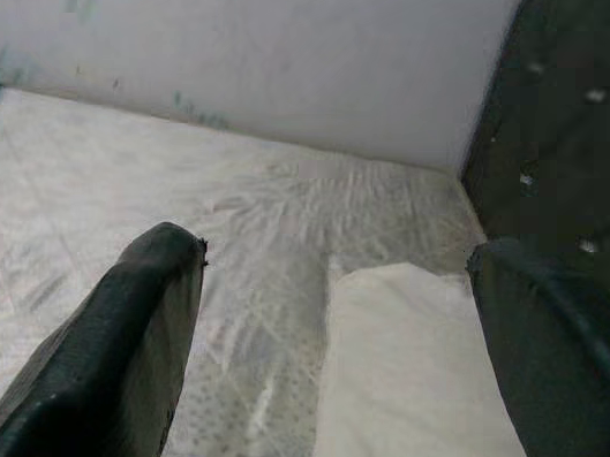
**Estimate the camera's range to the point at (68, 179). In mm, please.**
Around 924 mm

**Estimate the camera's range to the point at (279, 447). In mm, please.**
Around 508 mm

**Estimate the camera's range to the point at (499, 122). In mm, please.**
Around 1013 mm

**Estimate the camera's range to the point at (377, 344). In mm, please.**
Around 494 mm

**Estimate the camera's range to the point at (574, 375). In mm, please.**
Around 68 mm

